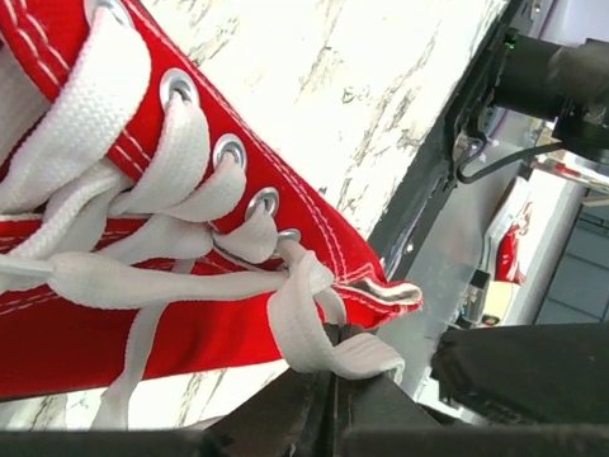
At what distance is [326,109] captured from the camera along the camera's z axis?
0.250m

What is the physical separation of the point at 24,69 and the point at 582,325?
0.118m

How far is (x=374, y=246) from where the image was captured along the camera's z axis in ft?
1.255

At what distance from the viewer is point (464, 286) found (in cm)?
85.1

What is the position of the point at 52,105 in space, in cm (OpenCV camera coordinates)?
(-3.3, -1.6, 7.7)

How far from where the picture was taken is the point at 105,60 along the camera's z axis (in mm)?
78

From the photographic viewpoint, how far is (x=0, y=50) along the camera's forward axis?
7.4 centimetres

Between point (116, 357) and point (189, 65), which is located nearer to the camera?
point (189, 65)

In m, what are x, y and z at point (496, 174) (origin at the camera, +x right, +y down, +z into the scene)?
(0.256, -0.072, 0.713)

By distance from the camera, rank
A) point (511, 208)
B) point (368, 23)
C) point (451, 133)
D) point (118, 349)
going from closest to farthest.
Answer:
point (118, 349) → point (368, 23) → point (451, 133) → point (511, 208)

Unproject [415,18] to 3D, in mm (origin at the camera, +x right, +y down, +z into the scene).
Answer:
(61, -114, 302)

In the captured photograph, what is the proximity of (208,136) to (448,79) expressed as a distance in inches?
12.98

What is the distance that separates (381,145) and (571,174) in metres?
0.621

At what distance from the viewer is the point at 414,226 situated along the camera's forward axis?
447 mm

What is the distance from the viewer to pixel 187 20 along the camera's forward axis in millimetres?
161

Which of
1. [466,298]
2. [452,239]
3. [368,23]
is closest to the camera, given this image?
[368,23]

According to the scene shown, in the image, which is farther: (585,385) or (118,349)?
(118,349)

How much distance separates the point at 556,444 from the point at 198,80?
8.6 centimetres

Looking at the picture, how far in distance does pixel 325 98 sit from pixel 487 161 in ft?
1.256

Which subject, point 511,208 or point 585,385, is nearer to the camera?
point 585,385

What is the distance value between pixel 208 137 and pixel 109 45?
0.96 inches

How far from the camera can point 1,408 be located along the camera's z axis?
0.497ft

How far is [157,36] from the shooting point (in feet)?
0.305
